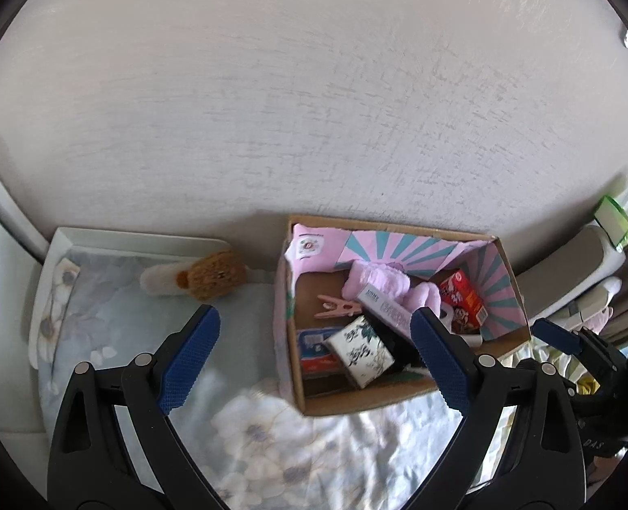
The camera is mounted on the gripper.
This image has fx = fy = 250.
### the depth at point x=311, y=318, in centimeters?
About 28.3 cm.

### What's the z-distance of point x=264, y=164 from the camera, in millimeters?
About 182 mm.

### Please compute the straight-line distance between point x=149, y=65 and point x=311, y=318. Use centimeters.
About 28.7 cm.

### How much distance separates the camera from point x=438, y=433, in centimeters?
About 24.3 cm.

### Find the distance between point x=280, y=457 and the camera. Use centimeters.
About 20.2 cm.

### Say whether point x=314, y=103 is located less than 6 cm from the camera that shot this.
No.

